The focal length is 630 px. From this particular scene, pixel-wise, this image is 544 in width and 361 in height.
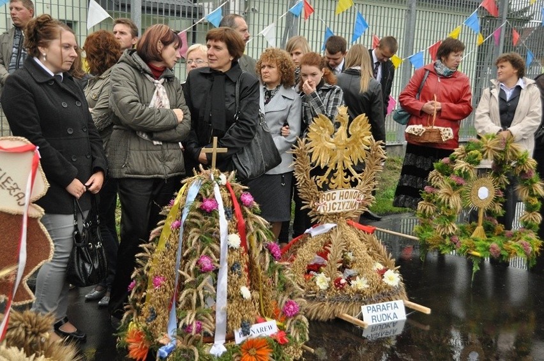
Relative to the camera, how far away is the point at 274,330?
3.71 metres

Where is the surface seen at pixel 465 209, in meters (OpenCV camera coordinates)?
(1.87, 0.28, 6.06)

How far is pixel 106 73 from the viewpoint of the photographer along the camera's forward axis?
185 inches

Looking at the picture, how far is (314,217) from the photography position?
5191 mm

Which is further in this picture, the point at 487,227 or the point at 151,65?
the point at 487,227

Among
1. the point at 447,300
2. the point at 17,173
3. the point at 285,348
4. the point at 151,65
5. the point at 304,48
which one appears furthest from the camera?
the point at 304,48

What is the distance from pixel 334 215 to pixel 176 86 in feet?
5.29

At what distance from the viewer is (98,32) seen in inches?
189

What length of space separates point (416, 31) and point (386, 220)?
5.32 m

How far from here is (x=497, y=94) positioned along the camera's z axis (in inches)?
275

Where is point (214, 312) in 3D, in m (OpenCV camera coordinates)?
(-0.33, 0.75, 3.58)

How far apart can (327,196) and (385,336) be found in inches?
46.2

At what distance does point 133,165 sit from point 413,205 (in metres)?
4.42

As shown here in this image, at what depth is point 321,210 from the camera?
497 centimetres

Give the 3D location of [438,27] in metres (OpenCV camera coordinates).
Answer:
(3.31, -3.03, 12.38)

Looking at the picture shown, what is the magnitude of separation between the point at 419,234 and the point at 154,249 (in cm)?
288

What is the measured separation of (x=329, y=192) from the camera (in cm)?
500

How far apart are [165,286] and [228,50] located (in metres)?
1.94

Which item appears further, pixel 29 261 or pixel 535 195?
pixel 535 195

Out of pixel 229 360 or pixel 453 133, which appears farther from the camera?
pixel 453 133

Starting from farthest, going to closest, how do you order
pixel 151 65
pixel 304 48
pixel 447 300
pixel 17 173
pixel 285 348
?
pixel 304 48
pixel 447 300
pixel 151 65
pixel 285 348
pixel 17 173

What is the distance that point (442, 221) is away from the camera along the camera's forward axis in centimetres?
572

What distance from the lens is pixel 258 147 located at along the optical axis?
16.3ft
